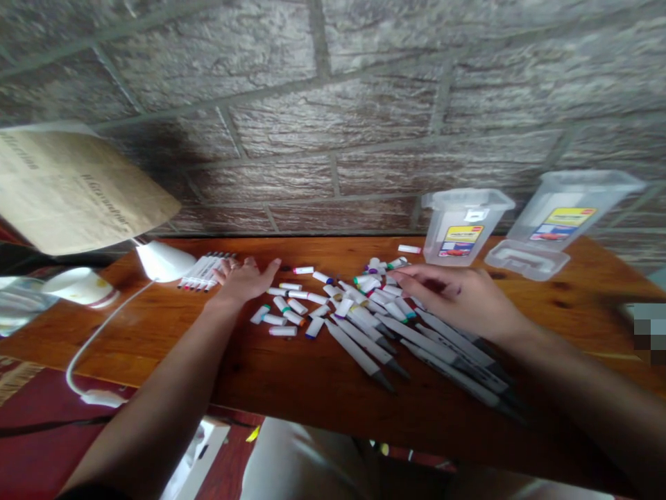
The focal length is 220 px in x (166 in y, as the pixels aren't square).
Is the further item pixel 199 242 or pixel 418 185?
pixel 199 242

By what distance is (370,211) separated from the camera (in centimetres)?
45.7

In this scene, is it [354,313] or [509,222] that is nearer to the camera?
[354,313]

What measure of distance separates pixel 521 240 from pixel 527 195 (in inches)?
3.92

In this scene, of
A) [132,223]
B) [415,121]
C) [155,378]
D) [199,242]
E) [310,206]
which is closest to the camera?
[155,378]

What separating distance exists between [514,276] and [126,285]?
2.312 ft

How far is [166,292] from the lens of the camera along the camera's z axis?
38.9 centimetres

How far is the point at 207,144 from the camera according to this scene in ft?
1.214

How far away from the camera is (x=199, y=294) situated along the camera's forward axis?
376 mm

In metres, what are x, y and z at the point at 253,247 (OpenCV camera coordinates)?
(-0.185, -0.008, 0.492)

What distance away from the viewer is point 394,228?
0.487m

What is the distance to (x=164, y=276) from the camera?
401 millimetres

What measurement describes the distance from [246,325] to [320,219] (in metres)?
0.311

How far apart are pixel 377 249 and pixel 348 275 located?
0.103 metres

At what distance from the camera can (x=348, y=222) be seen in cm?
48.4

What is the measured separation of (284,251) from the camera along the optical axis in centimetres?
46.9

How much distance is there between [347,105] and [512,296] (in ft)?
1.357

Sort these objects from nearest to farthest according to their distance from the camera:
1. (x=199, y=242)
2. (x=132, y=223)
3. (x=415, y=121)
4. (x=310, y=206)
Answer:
(x=132, y=223) < (x=415, y=121) < (x=310, y=206) < (x=199, y=242)

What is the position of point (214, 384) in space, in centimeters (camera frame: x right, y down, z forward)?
(-13.7, 20.8, 24.1)

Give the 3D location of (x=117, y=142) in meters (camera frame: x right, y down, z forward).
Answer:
(-0.403, -0.269, 0.376)

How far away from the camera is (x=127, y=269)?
458 millimetres

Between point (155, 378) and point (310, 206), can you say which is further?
point (310, 206)

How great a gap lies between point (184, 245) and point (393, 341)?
53.4cm
